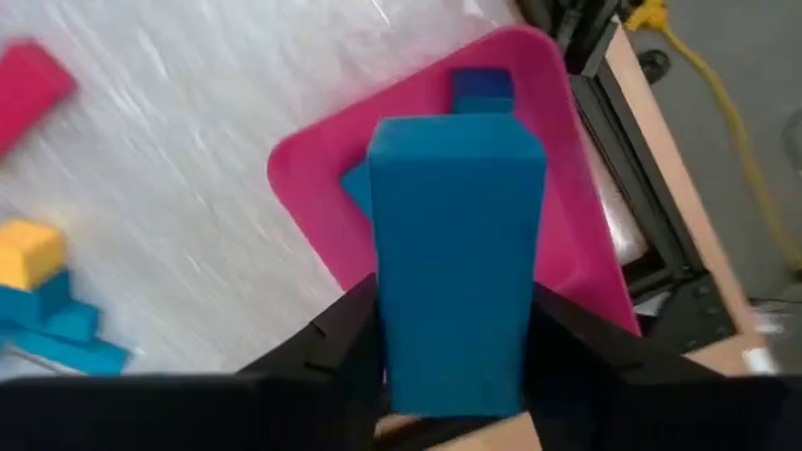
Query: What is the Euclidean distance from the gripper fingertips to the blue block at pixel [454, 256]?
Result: Around 34mm
